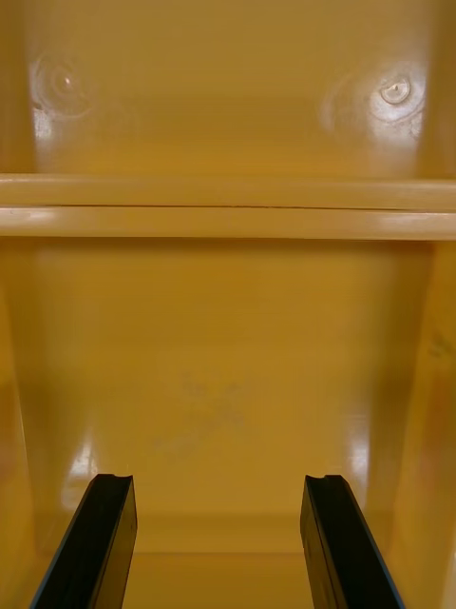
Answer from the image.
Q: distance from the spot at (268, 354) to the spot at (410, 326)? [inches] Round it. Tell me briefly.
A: I get 4 inches.
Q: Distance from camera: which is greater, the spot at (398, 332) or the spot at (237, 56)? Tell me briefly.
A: Farther: the spot at (398, 332)
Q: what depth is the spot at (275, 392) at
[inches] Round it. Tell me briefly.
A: It's roughly 11 inches from the lens.
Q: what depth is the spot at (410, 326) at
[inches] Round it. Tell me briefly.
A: 11 inches.
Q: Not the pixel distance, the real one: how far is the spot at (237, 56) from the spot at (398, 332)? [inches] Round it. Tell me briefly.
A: Estimated: 8 inches.
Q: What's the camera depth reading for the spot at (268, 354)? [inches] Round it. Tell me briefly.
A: About 11 inches from the camera.
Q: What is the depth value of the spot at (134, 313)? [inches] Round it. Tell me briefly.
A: The camera is 11 inches from the spot at (134, 313).
